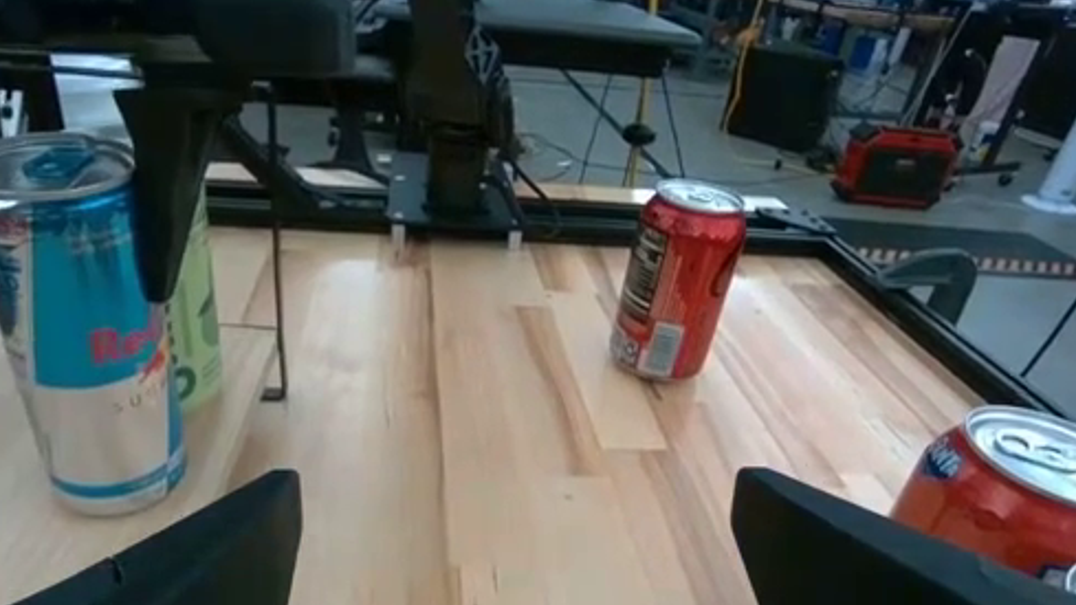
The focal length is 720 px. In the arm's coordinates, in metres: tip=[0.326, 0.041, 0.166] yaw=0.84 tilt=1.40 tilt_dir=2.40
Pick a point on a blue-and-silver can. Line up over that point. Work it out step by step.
Blue-and-silver can: pixel (80, 322)
Going straight down, the gripper lands: below the picture
Error right in the picture ≈ -0.128 m
Error up in the picture ≈ 0.115 m
Picture right, in the arm's axes = (cos(yaw), sin(yaw)) = (cos(0.84), sin(0.84)) = (0.667, 0.745)
Picture up, in the arm's axes = (-sin(yaw), cos(yaw)) = (-0.745, 0.667)
Move = error right · picture right + error up · picture up = -0.128 · (0.667, 0.745) + 0.115 · (-0.745, 0.667) = (-0.171, -0.019) m
New position = tip + move = (0.326, 0.041) + (-0.171, -0.019) = (0.155, 0.022) m
Length of the move = √((-0.171)² + (-0.019)²) = 0.172 m
Lined up before moving (within 0.02 m)? 0.172 ≥ 0.02, so no
